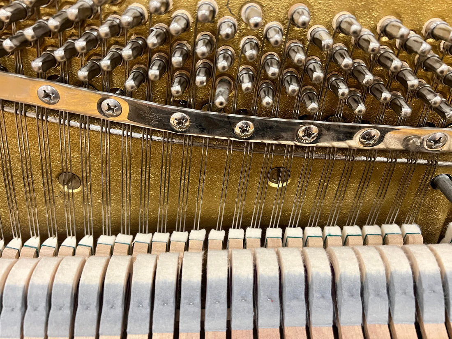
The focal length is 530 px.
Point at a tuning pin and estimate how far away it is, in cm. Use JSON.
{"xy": [414, 44], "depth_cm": 32.4}
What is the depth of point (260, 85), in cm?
35.4
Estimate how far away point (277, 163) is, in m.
0.404
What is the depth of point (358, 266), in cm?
35.6
